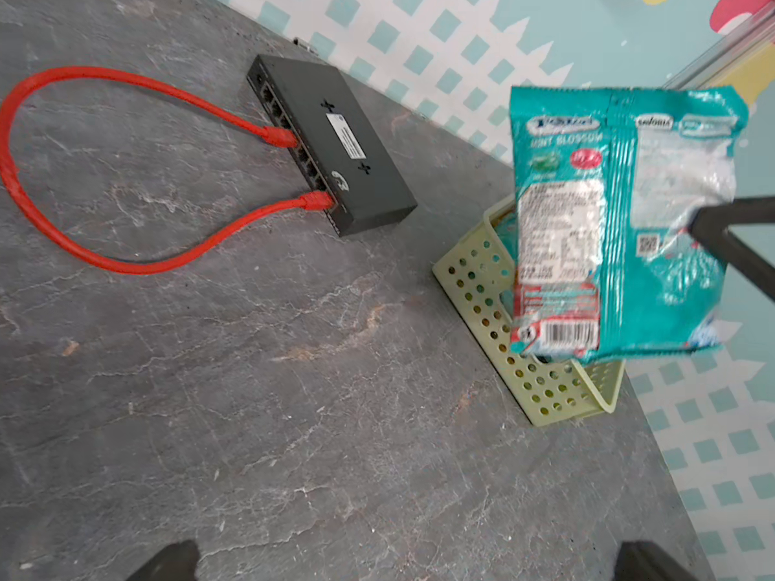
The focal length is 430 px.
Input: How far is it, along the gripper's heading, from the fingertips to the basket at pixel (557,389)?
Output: 0.284 m
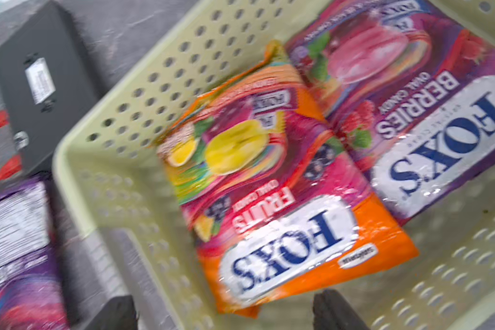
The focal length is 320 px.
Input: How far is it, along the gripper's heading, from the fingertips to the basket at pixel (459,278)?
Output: 0.052 m
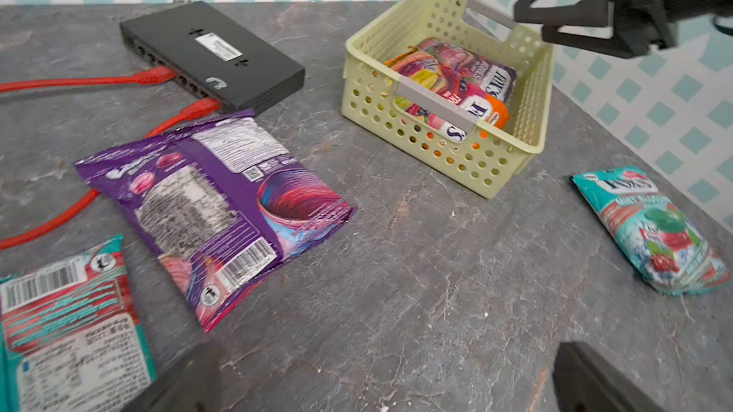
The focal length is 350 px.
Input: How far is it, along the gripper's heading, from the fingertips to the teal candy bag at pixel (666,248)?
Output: 0.230 m
